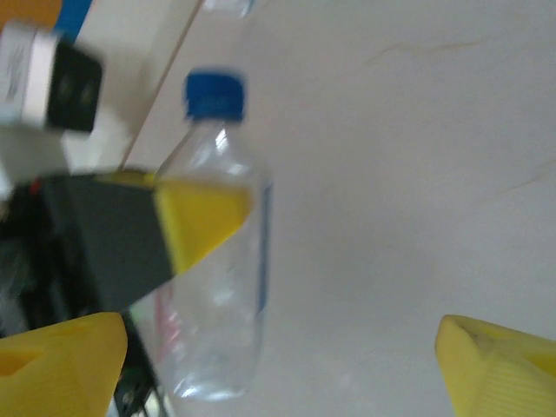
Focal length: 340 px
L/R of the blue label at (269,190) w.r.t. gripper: left
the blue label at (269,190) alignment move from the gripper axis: left 0.4 inches; down 2.5 inches
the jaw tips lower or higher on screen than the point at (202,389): higher
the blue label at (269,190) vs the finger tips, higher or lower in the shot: higher
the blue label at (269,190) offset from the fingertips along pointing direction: 9.5 inches
